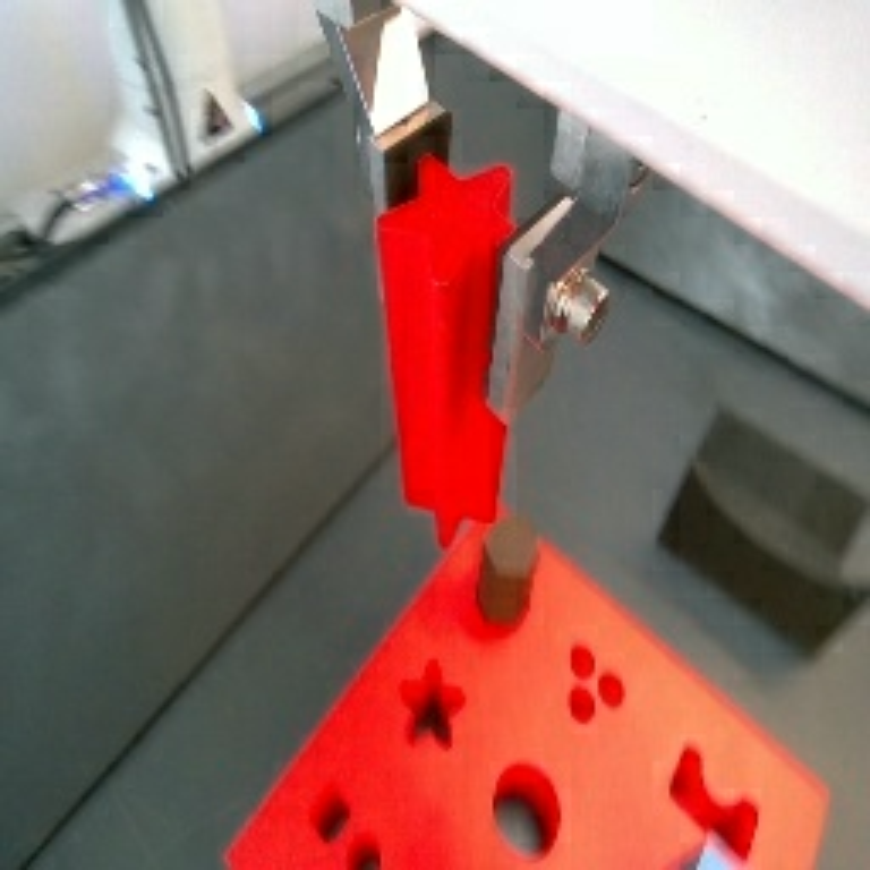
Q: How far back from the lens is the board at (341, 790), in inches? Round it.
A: 11 inches
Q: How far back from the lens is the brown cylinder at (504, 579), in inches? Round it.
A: 12 inches
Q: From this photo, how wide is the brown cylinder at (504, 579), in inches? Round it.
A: 1 inch
